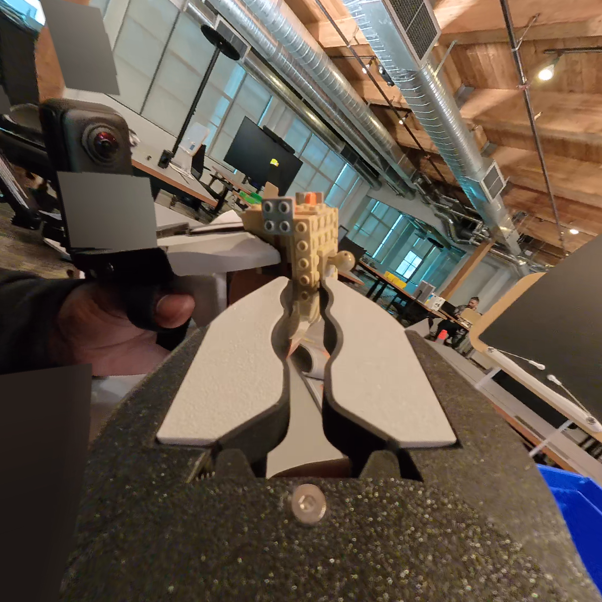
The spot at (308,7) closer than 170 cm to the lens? No
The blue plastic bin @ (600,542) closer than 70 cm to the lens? Yes
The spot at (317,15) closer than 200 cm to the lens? No
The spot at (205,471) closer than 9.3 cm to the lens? Yes
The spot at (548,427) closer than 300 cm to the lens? Yes
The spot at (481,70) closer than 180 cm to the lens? No
